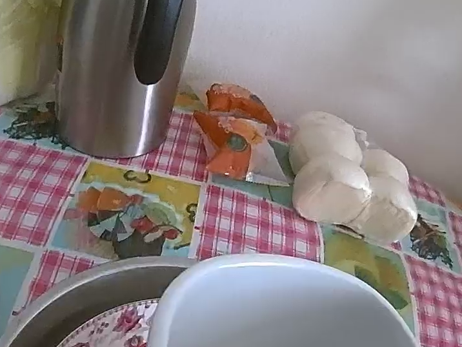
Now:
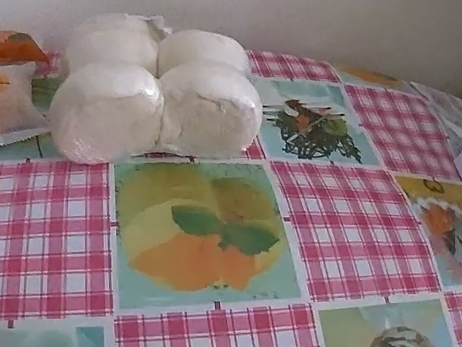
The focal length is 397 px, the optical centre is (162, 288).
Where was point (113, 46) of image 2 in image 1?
[342, 145]
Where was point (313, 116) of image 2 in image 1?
[428, 229]
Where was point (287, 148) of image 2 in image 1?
[413, 247]
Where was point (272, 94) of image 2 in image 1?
hidden
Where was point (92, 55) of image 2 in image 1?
[328, 146]
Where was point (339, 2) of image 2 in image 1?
[458, 146]
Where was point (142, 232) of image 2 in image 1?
hidden
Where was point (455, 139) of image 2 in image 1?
out of view
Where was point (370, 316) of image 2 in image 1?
out of view
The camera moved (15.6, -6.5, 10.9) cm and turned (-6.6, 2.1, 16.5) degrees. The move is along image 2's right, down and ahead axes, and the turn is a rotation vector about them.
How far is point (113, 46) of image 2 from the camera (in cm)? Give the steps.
Same point in image 1: (342, 145)
Lens distortion: too large to triangulate
Depth ≈ 24.1 cm
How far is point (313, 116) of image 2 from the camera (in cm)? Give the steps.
Same point in image 1: (428, 229)
Lens distortion: too large to triangulate
Depth ≈ 33.2 cm
